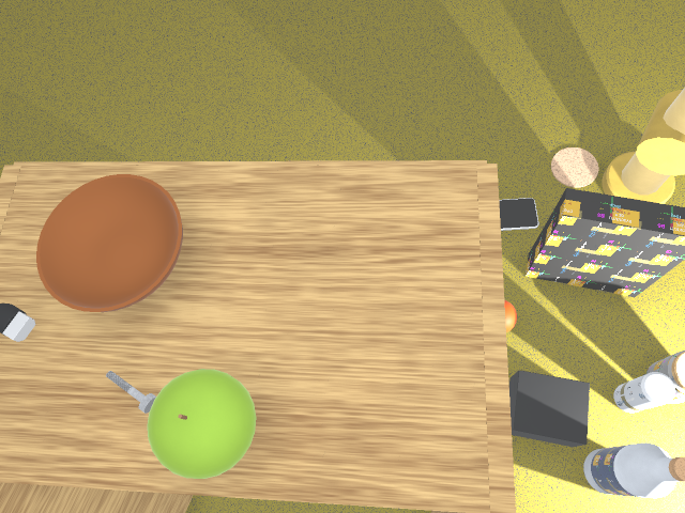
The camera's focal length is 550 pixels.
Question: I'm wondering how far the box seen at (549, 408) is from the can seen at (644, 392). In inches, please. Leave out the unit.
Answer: 5.9

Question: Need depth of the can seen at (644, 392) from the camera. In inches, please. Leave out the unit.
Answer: 35.5

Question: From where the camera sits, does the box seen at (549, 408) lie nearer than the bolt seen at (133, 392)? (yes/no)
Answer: No

